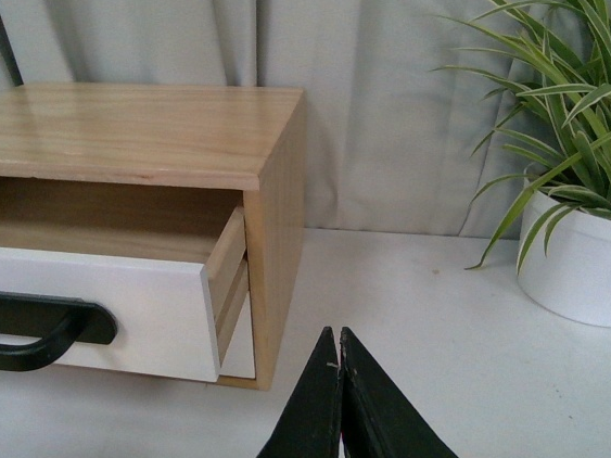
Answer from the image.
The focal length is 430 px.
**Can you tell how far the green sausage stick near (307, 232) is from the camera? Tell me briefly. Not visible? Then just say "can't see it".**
can't see it

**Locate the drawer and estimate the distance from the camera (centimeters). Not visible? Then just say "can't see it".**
(139, 312), 22.3 centimeters

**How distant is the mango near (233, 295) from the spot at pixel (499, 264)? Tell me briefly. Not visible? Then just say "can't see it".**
can't see it

